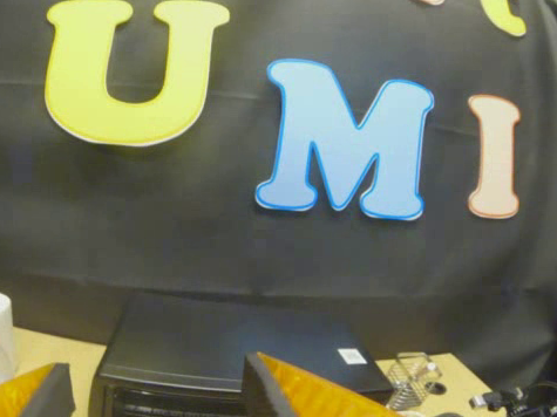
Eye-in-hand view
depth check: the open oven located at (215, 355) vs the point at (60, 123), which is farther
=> The point at (60, 123) is farther.
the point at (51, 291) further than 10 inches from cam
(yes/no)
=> Yes
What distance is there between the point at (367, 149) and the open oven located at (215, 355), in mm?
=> Straight line: 513 millimetres.
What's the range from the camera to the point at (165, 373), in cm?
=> I'd say 34.8 centimetres.
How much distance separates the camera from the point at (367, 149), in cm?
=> Roughly 72.3 centimetres.
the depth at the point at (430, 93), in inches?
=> 29.6 inches.
